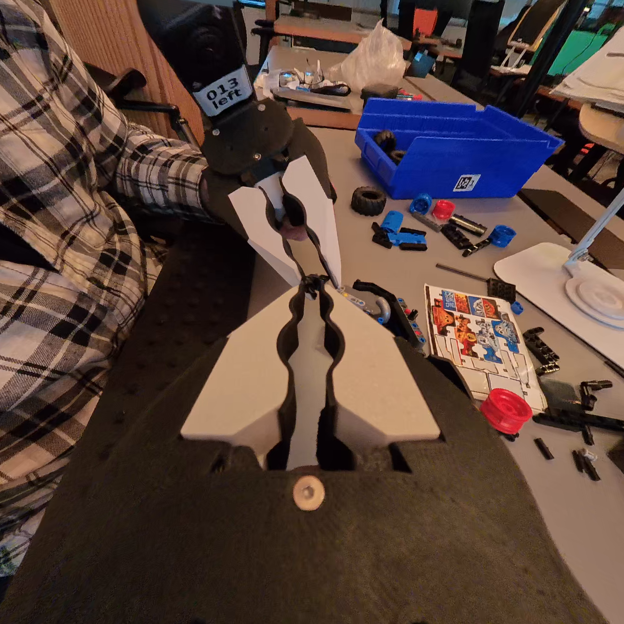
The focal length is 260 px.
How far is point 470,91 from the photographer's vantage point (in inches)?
83.32

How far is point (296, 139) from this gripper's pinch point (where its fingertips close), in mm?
125

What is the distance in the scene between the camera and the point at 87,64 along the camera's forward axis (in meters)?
0.488

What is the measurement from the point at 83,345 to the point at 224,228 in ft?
0.682

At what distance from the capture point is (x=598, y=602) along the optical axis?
0.529ft

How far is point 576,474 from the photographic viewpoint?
207 millimetres

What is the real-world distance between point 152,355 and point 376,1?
7577mm

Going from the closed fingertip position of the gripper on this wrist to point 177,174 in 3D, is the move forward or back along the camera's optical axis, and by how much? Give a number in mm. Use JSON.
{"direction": "forward", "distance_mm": 162}

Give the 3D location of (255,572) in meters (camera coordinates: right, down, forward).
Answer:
(-0.009, 0.040, 0.040)

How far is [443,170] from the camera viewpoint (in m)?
0.436

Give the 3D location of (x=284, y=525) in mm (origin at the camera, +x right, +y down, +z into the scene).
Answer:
(-5, 37, 45)

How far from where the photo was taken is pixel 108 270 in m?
0.220

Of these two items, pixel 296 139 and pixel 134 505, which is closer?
pixel 134 505

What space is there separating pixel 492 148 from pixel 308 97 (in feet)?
1.516

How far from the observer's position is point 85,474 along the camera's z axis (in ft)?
0.532

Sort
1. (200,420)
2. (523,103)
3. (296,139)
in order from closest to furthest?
1. (200,420)
2. (296,139)
3. (523,103)

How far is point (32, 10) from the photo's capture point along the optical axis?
0.673 feet

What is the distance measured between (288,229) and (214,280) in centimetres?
9.8

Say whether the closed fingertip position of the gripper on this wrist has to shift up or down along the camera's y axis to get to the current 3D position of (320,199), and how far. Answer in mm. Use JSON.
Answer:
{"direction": "up", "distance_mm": 66}

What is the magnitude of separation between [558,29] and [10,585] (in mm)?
1409

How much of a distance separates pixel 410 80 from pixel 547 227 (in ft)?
3.331

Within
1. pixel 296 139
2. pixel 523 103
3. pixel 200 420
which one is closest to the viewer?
pixel 200 420

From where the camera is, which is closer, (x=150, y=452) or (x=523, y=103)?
(x=150, y=452)

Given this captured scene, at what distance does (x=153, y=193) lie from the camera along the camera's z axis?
1.086ft

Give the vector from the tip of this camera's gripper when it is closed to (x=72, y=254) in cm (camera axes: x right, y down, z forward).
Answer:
(-18.2, -2.9, 4.6)

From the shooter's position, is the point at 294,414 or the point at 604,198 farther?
the point at 604,198

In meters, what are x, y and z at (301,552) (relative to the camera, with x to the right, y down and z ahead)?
(-0.002, 0.039, 0.042)
